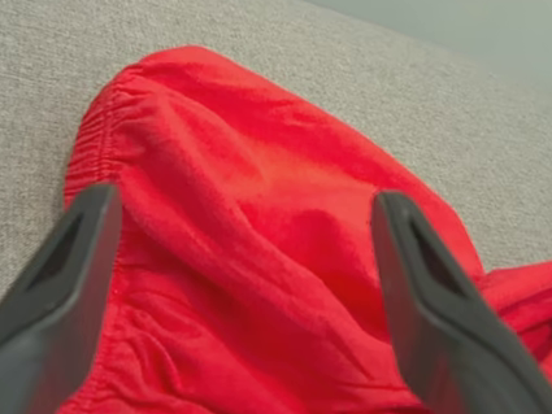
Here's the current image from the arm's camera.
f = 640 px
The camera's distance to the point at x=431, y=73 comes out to 40.8 centimetres.
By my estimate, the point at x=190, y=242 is 17.7 centimetres from the camera.
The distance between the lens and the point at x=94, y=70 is 23.9 centimetres.
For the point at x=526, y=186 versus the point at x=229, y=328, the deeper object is the point at x=526, y=186.
